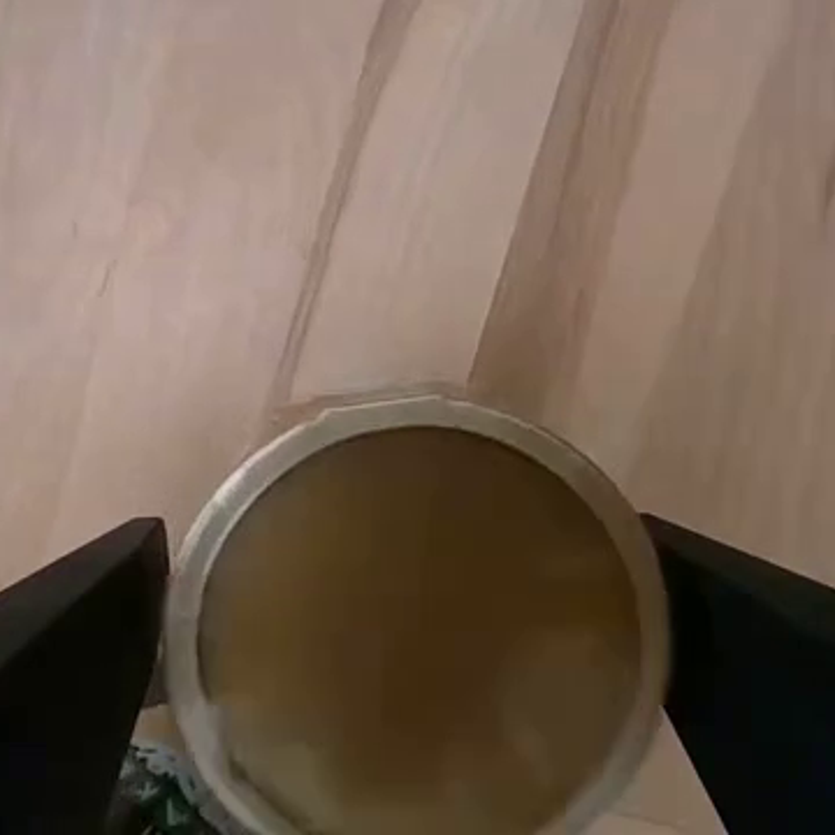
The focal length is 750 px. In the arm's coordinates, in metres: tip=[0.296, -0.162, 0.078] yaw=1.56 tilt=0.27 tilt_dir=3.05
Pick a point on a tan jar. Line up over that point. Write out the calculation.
Tan jar: pixel (411, 673)
Where the gripper would land: (381, 555)
Error right in the picture ~ 0.002 m
Error up in the picture ~ -0.011 m
Picture right, in the arm's axes = (cos(yaw), sin(yaw)) = (cos(1.56), sin(1.56)) = (0.011, 1.000)
Picture up, in the arm's axes = (-sin(yaw), cos(yaw)) = (-1.000, 0.011)
Move = error right * picture right + error up * picture up = 0.002 * (0.011, 1.000) + (-0.011) * (-1.000, 0.011) = (0.011, 0.002) m
Goal = tip + move = (0.296, -0.162) + (0.011, 0.002) = (0.307, -0.160) m
Length of the move = sqrt(0.011**2 + 0.002**2) = 0.011 m
Lined up before moving (within 0.02 m)? 0.011 < 0.02, so yes
